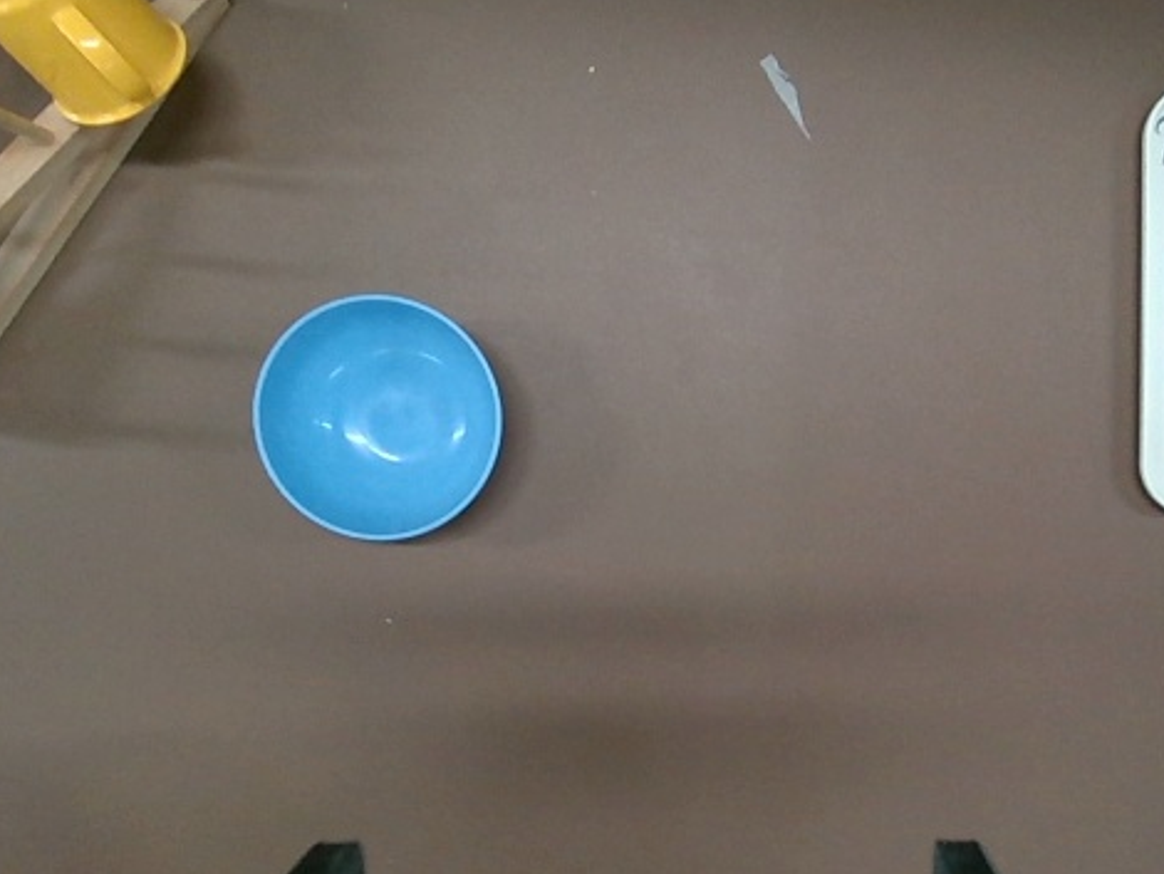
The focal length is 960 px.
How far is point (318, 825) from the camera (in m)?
0.60
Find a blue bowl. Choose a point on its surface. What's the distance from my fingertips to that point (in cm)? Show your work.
Where the fingertips would meet: at (654, 861), depth ≈ 16.4 cm
Blue bowl: at (377, 402), depth ≈ 56.8 cm
Forward = object depth - fingertip depth = 56.8 - 16.4 = 40.4 cm
Right of the fingertips ≈ -18.9 cm
Down from the fingertips ≈ -11.9 cm
Distance = sqrt(forward^2 + right^2 + down^2) = sqrt(40.4^2 + (-18.9)^2 + (-11.9)^2) = 46.2 cm
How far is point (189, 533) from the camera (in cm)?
58.1
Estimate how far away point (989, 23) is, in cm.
58.0
